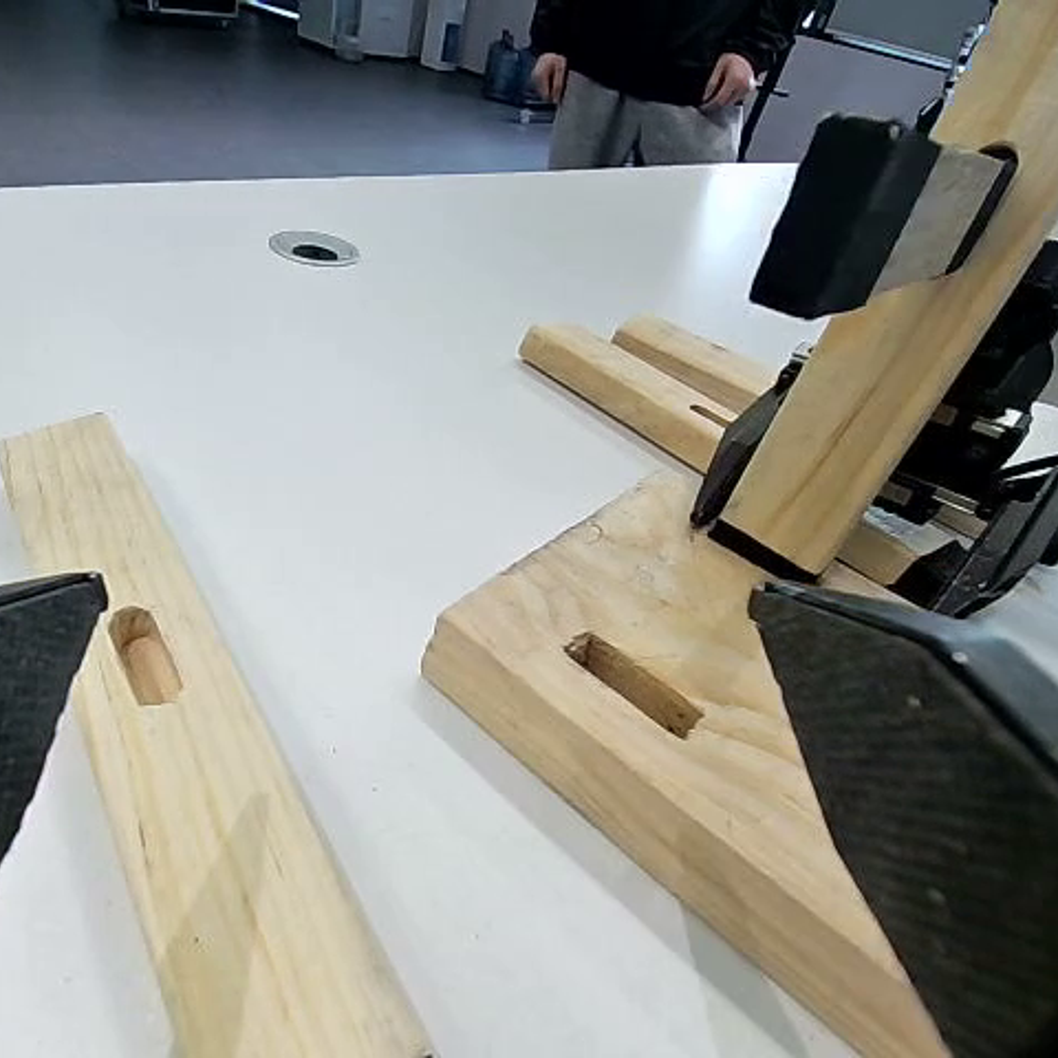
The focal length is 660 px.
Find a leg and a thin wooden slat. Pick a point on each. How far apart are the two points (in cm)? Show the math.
Leg: at (598, 122), depth ≈ 127.3 cm
Thin wooden slat: at (270, 959), depth ≈ 11.9 cm
Offset in the image plane ≈ 96.5 cm
Depth offset = 127.3 − 11.9 = 115.4 cm
Straight-line distance = √(offset in the image plane² + depth offset²) = √(96.5² + 115.4²) = 150.4 cm
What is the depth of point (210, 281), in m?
0.38
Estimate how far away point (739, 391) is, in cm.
35.7
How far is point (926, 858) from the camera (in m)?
0.06
